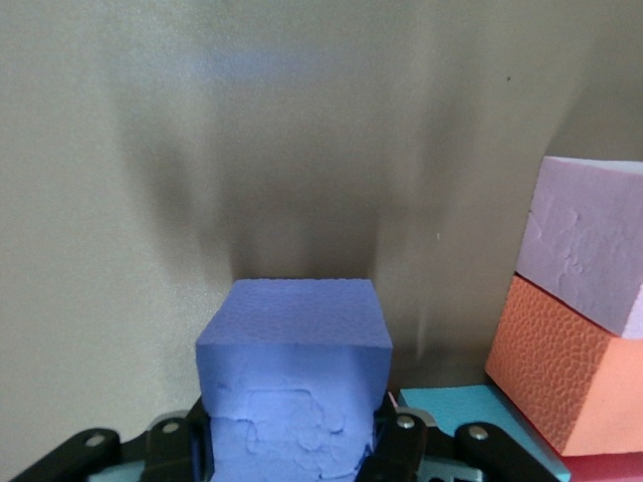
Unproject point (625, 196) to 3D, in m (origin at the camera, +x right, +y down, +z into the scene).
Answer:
(0.113, -0.017, 0.145)

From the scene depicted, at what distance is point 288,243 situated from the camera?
0.175 metres

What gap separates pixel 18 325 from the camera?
0.167 meters

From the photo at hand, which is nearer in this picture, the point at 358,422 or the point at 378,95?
the point at 358,422

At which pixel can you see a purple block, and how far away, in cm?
[291, 387], 11.6 cm

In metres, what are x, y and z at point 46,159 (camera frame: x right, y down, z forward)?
(-0.106, -0.032, 0.147)

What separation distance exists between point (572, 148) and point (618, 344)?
91mm

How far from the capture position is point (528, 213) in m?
0.191

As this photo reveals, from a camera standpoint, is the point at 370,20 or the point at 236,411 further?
the point at 370,20

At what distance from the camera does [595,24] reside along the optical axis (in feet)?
0.539

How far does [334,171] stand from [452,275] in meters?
0.082

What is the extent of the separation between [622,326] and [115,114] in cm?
20.8

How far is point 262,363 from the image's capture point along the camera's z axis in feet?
0.371

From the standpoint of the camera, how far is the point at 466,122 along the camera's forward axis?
170mm

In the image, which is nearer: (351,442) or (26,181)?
(351,442)

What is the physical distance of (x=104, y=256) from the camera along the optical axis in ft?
0.536

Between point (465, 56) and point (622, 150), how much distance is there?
0.096 meters

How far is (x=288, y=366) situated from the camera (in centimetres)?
11.4
